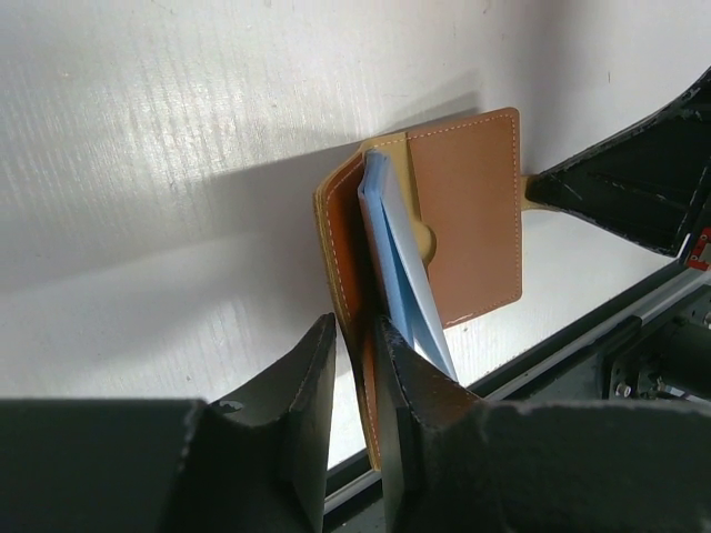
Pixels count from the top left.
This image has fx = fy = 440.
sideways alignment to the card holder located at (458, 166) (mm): 47 to the right
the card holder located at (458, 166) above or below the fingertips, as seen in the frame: above
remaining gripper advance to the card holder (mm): 82
